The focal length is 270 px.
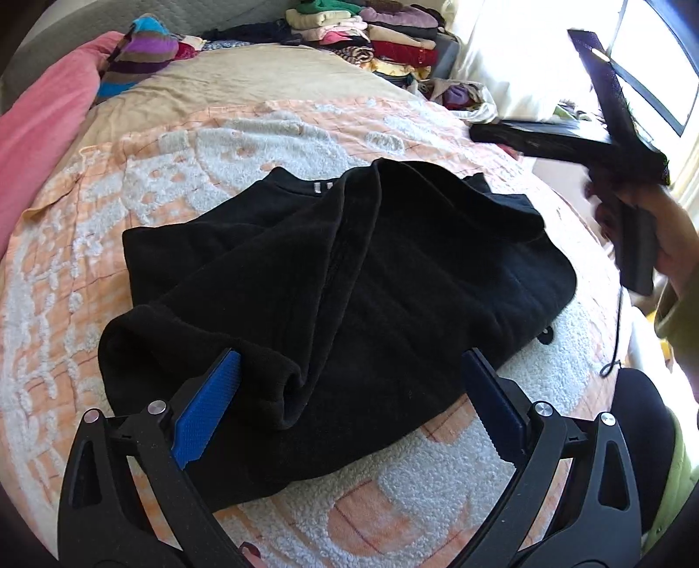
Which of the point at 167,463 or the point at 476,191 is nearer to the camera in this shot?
the point at 167,463

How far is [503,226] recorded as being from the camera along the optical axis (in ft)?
0.710

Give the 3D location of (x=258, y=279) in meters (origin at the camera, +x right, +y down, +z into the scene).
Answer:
(-0.049, 0.000, 0.140)

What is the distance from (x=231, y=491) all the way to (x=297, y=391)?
2.72 inches

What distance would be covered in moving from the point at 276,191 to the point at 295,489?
232mm

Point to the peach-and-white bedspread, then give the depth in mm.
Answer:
[209,144], 286 mm

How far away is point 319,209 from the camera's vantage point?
0.177 metres

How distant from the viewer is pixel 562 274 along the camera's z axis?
228 millimetres

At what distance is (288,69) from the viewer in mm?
640

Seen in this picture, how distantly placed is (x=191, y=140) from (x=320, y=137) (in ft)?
0.600

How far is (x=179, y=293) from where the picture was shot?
129mm

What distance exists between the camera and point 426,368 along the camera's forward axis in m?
0.159

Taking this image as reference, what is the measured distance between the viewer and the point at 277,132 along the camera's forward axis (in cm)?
32.9

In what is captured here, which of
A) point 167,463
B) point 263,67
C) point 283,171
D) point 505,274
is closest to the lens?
point 167,463

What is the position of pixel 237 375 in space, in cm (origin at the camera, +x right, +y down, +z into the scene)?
(-4.9, 4.2, 10.5)

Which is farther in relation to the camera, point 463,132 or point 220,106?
point 463,132

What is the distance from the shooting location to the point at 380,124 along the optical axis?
43.2 centimetres

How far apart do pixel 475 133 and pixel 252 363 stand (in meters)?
0.226
